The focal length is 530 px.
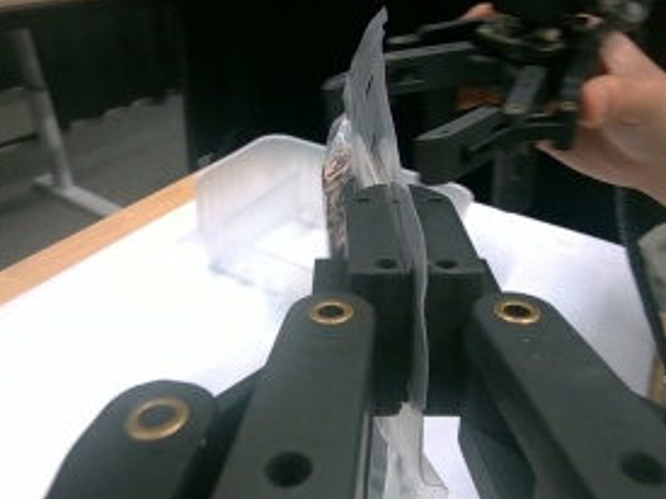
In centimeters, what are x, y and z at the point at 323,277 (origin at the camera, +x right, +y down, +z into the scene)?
(-0.2, 0.5, 9.5)

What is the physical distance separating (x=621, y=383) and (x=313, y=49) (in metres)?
1.175

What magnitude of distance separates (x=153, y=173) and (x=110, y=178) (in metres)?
0.156

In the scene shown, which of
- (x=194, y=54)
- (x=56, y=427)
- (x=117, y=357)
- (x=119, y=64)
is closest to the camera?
(x=56, y=427)

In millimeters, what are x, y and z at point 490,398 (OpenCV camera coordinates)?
(23, 22, 76)

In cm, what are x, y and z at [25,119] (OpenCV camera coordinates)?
(-96.9, -41.0, 170.1)

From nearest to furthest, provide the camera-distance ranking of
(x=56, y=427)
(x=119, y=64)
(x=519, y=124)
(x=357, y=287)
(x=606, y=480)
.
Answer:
(x=606, y=480) → (x=357, y=287) → (x=519, y=124) → (x=56, y=427) → (x=119, y=64)

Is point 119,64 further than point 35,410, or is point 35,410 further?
point 119,64

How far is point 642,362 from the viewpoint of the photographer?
434mm

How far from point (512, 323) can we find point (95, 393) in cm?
39.0

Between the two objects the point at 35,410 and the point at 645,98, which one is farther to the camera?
the point at 35,410

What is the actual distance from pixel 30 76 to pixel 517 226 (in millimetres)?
1574

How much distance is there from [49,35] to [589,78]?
94.08 inches

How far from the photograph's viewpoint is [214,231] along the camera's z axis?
0.486 metres

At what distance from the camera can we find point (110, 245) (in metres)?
0.550

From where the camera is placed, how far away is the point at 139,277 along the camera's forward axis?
1.671 feet

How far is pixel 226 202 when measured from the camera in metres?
0.514

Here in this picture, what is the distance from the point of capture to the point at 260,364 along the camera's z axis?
0.423 meters

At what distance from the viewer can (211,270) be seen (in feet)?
1.713

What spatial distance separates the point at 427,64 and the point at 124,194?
179.6 cm

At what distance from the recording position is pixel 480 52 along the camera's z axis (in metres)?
0.275

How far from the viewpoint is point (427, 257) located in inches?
3.39

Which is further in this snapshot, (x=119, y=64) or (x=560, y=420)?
(x=119, y=64)
